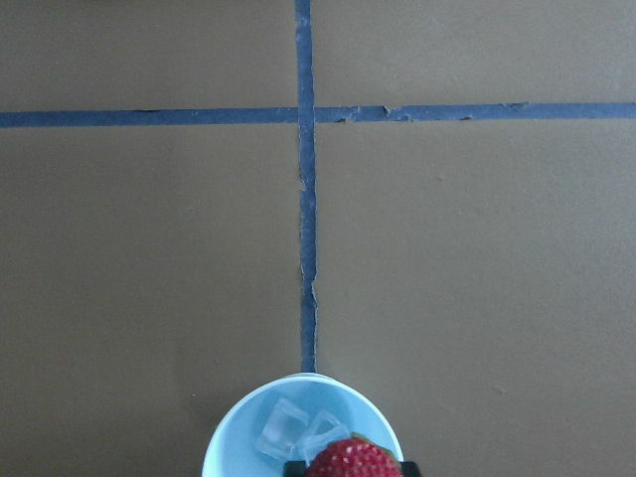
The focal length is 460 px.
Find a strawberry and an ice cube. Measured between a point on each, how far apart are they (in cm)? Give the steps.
Strawberry: pixel (354, 456), depth ~ 14.3 cm
Ice cube: pixel (288, 421), depth ~ 24.3 cm
Gap in the image plane ~ 3.9 cm
Depth gap = 24.3 - 14.3 = 10.0 cm
Straight-line distance = sqrt(gap in the image plane**2 + depth gap**2) = sqrt(3.9**2 + 10.0**2) = 10.7 cm
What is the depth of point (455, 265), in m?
0.27
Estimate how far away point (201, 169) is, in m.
0.28
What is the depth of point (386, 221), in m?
0.27
